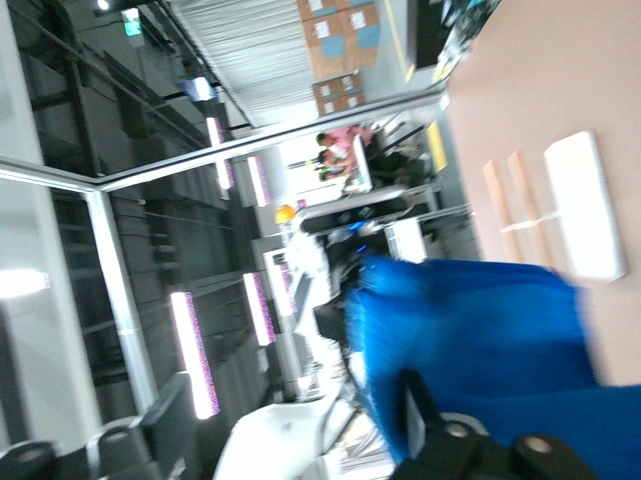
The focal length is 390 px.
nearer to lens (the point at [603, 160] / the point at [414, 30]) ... The point at [603, 160]
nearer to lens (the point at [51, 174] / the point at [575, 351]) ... The point at [575, 351]
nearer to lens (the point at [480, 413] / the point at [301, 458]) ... The point at [480, 413]
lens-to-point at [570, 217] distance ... 70.0 cm
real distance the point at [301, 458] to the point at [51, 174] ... 104.5 cm
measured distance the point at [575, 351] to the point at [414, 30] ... 101.6 cm
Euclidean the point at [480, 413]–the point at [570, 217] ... 69.4 cm
